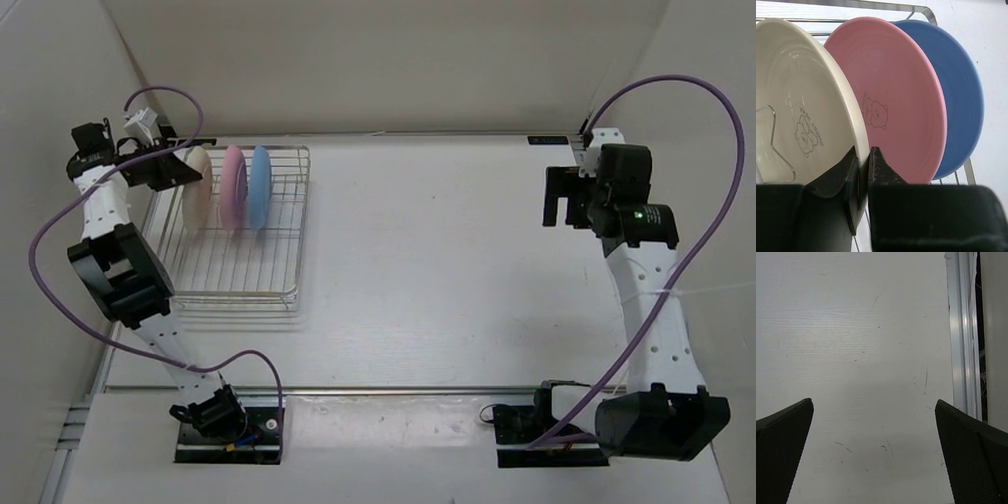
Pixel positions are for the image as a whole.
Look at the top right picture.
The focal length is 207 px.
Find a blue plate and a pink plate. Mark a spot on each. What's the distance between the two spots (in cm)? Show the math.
Blue plate: at (964, 94), depth ≈ 20.4 cm
Pink plate: at (898, 89), depth ≈ 19.6 cm
Difference across the image ≈ 6.6 cm
Depth difference = 20.4 − 19.6 = 0.8 cm
Total distance = √(difference across the image² + depth difference²) = √(6.6² + 0.8²) = 6.6 cm
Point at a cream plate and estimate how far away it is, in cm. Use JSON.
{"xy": [788, 89], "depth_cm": 19.5}
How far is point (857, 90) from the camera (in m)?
0.24
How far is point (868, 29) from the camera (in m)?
0.19
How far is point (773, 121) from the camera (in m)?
0.23
